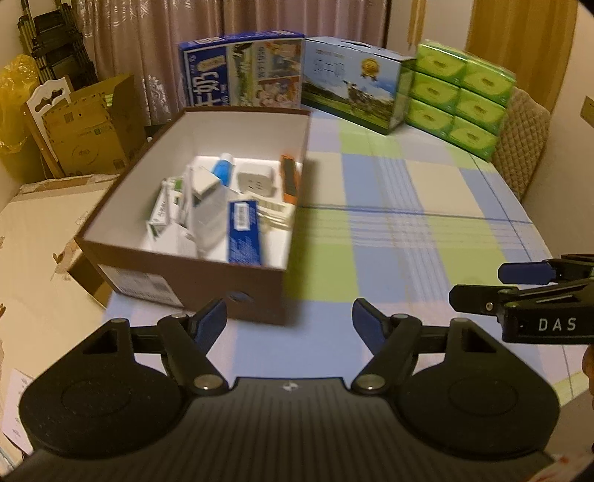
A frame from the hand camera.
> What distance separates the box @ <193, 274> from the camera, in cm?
25.1 centimeters.
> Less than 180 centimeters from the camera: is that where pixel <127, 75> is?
Yes.
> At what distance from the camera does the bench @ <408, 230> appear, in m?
0.428 meters.
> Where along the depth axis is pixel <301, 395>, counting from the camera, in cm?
5.6 centimeters.
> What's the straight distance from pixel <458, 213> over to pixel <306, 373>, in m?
0.403 meters.
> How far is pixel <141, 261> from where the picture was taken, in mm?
247 millimeters.
